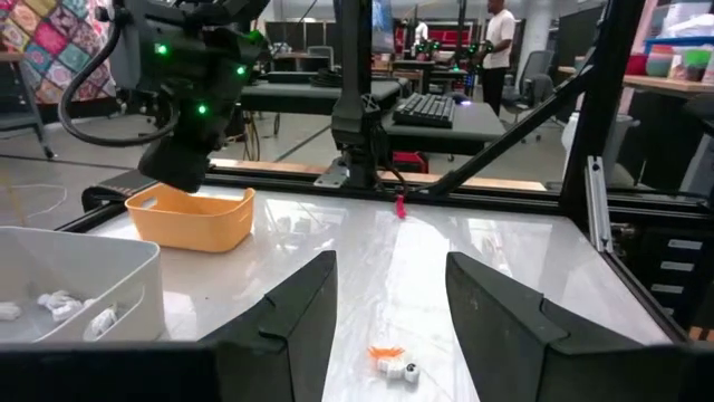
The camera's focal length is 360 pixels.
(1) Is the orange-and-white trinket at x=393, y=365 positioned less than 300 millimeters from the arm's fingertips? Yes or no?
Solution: yes
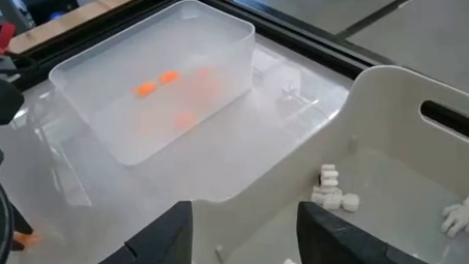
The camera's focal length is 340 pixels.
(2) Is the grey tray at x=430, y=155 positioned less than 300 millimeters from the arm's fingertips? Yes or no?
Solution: yes
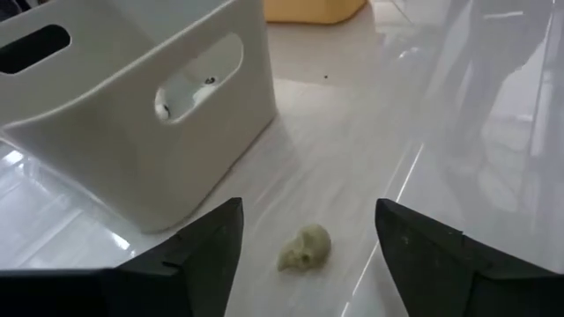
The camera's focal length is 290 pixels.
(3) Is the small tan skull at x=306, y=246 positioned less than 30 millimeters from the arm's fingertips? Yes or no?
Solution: yes
